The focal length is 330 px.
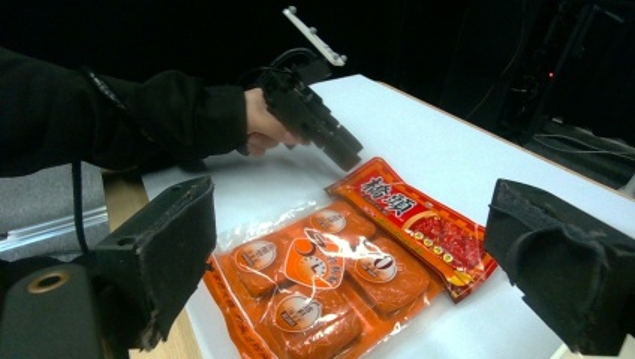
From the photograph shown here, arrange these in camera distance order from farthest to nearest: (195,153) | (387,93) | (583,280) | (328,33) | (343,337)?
(328,33)
(387,93)
(195,153)
(343,337)
(583,280)

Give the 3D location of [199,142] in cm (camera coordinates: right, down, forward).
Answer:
(-13.4, -4.2, 37.4)

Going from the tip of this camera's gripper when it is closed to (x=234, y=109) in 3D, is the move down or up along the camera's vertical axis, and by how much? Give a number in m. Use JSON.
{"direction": "up", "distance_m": 0.084}

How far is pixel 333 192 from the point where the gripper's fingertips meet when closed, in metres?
0.269

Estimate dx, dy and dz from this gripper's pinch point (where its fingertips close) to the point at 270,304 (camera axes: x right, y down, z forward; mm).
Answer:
(-44, 90, 136)

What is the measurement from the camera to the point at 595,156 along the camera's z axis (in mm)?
1676

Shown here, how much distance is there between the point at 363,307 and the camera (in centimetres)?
24.9

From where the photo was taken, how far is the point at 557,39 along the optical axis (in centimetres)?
172.9

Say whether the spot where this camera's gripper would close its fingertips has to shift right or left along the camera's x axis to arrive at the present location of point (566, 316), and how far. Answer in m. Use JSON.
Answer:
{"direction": "right", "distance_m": 0.043}

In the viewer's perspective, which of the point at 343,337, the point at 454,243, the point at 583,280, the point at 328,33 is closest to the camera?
the point at 583,280

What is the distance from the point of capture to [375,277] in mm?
270

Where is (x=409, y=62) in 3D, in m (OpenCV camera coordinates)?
(0.457, -0.577, 1.600)

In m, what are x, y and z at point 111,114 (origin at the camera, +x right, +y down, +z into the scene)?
(-0.219, -0.069, 0.346)

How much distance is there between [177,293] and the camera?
2.85 inches

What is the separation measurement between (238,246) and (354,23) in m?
1.390

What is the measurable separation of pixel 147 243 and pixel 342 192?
1.055 feet

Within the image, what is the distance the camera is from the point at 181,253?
0.074 metres

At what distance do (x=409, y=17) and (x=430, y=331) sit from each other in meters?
1.520

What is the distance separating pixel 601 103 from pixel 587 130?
0.543ft

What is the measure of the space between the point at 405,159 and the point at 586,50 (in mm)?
1959

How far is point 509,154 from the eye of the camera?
0.478 metres

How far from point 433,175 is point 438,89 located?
4.005 ft

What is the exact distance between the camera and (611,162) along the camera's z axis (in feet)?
5.337

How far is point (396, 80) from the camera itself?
1.631 metres

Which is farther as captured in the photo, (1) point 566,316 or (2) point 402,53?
(2) point 402,53

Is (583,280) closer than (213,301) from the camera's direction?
Yes

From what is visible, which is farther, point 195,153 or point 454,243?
point 195,153
